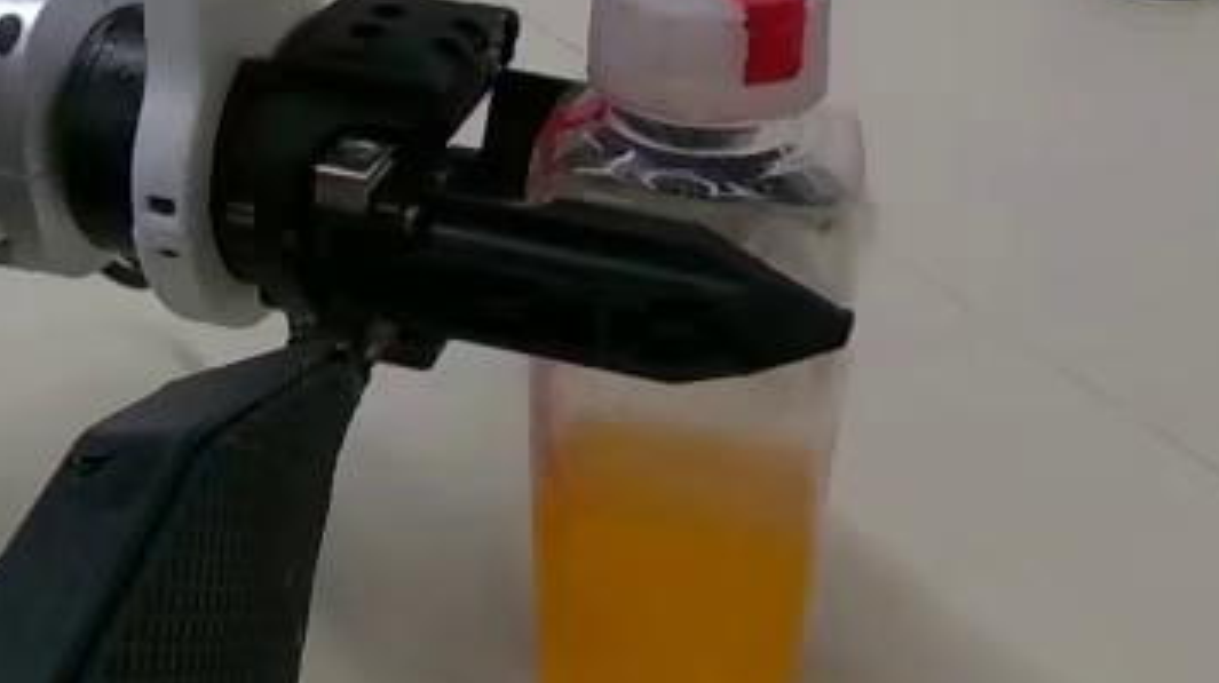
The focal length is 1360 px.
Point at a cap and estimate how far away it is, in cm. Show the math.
Position in the image: (705, 32)
Edges: (592, 32), (825, 32)
Size in pixels = 825 − 592 = 233 px
True size ≈ 3.6 cm
Distance from the camera = focal length × true size ÷ size in pixels = 1360 × 3.6 ÷ 233 = 21.0 cm
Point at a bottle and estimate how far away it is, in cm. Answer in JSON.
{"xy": [674, 495], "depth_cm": 23.8}
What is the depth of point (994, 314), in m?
0.42
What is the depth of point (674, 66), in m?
0.20
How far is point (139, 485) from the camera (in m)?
0.07
